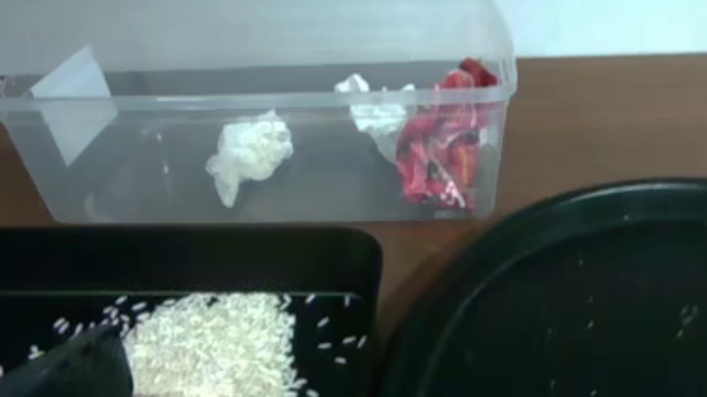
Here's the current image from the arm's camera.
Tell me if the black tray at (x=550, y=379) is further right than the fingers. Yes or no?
Yes

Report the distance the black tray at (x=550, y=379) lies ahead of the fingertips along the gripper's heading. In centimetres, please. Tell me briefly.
About 14.0 cm.

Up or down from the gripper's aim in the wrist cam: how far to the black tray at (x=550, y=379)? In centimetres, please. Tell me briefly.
Looks like 15.8 cm down.

